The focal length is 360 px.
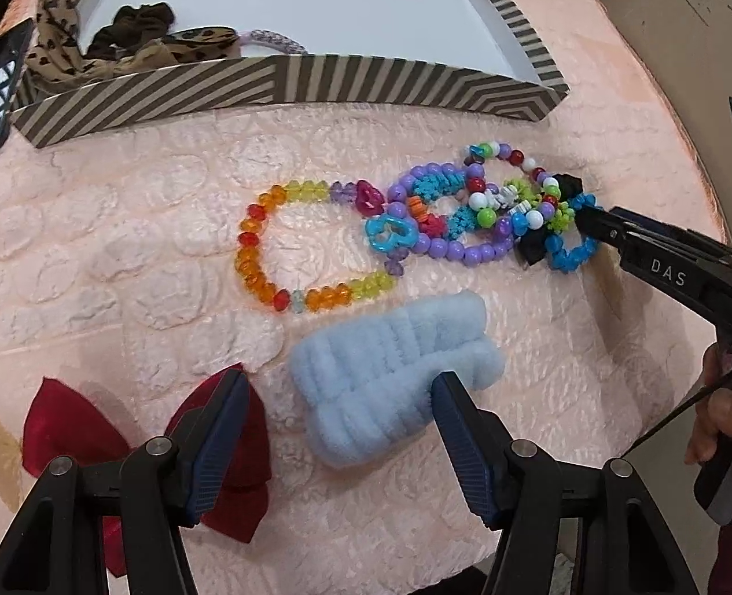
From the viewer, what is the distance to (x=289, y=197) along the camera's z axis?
0.501 ft

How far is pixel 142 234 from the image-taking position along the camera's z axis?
0.14 m

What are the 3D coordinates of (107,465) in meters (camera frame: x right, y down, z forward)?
(-0.064, 0.043, 0.065)

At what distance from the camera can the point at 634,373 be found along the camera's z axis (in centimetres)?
19.5

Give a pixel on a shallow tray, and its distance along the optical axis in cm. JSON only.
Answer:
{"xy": [286, 83], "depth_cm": 14.6}

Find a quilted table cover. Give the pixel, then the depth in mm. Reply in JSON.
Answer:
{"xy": [113, 239], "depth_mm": 131}

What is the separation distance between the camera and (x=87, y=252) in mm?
127

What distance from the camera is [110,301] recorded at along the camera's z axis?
0.416 feet

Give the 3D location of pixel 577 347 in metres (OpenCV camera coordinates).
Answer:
(0.125, 0.029, 0.182)

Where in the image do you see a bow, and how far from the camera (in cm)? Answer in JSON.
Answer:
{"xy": [72, 430], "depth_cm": 9.5}

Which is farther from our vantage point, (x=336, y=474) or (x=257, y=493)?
(x=336, y=474)

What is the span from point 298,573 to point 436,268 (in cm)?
15.7

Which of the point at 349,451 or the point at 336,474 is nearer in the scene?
the point at 349,451

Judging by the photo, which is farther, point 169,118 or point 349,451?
point 169,118

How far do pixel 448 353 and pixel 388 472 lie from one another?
0.06 meters

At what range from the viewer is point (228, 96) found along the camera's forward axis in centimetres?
14.5

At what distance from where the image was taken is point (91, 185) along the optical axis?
131 millimetres

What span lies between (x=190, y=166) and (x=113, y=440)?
125 millimetres

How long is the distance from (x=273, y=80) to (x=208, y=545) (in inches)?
8.43

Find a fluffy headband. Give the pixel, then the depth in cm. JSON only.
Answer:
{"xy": [379, 366], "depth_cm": 12.0}

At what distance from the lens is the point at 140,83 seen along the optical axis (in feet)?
0.38
